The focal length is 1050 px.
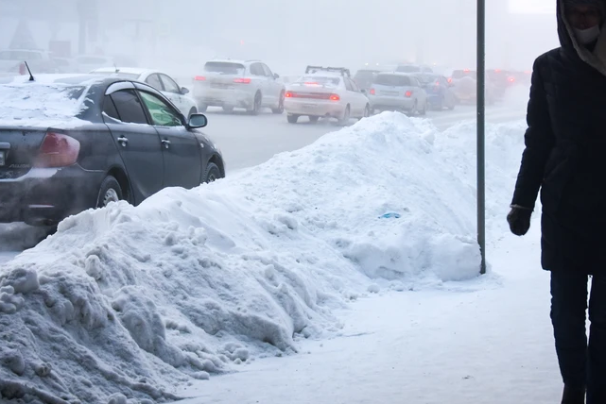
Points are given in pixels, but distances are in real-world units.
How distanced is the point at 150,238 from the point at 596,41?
3287 mm

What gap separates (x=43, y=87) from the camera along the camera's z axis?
963cm

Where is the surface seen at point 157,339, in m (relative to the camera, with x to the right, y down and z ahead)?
(-0.75, 0.71, 5.50)

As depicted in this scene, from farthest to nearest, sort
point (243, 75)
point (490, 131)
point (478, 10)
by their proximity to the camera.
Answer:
point (243, 75), point (490, 131), point (478, 10)

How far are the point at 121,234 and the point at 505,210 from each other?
784 centimetres

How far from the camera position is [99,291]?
5.38 metres

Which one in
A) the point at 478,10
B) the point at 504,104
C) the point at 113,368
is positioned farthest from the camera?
the point at 504,104

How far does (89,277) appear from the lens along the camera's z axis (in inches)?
214

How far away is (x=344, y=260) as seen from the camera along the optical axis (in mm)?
8010

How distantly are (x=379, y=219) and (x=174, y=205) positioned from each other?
2217mm

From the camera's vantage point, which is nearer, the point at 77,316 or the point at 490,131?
the point at 77,316

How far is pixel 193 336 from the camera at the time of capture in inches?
228

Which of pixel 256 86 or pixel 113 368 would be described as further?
pixel 256 86

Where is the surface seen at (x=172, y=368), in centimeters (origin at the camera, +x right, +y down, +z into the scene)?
(-66, 85, 538)

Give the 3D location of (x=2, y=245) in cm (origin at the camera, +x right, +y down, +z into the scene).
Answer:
(-268, 39, 949)

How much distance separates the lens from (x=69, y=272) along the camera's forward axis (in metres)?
5.28

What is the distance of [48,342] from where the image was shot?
489 cm

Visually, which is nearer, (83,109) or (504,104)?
(83,109)

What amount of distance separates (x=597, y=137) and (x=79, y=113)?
19.7 ft

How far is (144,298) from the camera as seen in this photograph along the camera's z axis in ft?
18.4

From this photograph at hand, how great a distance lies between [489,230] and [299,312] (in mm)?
5422

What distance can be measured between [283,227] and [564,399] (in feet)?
12.9

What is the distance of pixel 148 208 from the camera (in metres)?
6.99
